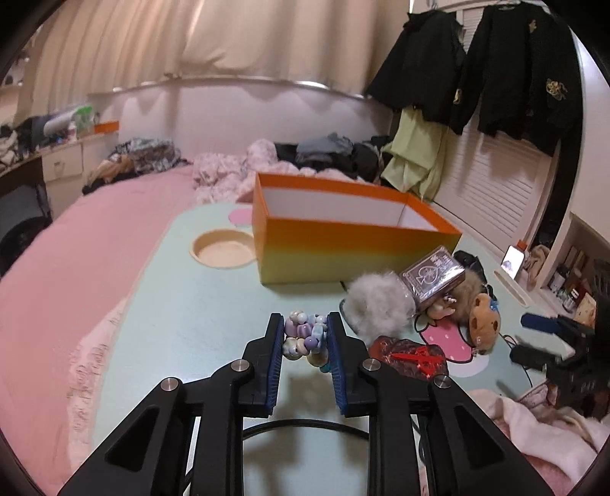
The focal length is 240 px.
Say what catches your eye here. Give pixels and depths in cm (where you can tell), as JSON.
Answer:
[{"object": "pastel bead bracelet", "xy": [305, 340]}, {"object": "round recessed cup holder", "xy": [222, 250], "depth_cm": 25.7}, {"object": "orange box", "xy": [343, 244], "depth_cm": 19.8}, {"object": "brown plush bear", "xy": [481, 324], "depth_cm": 17.3}, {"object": "grey fluffy pom-pom", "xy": [381, 303], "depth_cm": 16.7}, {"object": "clear-wrapped card pack", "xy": [432, 274]}]

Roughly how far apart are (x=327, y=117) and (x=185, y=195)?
97.7 cm

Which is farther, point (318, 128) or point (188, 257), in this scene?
point (318, 128)

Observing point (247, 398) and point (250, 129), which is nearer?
point (247, 398)

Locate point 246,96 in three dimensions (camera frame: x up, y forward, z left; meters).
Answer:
(0.950, 1.092, 0.343)

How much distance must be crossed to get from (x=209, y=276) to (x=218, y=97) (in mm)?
1343

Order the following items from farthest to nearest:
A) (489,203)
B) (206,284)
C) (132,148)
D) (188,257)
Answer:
(132,148), (489,203), (188,257), (206,284)

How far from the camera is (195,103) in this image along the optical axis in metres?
1.035

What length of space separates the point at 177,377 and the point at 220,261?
13.6cm

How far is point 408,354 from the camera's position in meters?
0.140

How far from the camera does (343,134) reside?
4.403ft

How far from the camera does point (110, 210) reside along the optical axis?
64.9cm

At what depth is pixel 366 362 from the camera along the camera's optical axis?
7.5 centimetres

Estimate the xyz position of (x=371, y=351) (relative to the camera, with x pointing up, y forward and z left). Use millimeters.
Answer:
(-62, 148, -45)

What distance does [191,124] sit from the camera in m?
1.102

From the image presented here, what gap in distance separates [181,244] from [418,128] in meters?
1.179

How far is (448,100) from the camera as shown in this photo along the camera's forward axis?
26.26 inches

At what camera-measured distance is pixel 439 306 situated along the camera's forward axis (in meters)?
0.202
